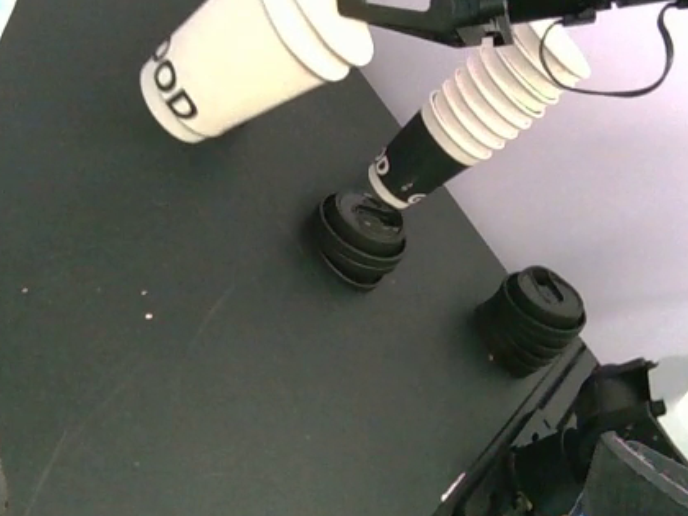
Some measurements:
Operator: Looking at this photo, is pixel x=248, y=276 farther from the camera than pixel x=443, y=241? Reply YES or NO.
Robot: NO
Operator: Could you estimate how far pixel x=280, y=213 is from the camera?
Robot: It's about 0.57 m away.
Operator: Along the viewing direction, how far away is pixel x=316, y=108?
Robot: Depth: 0.71 m.
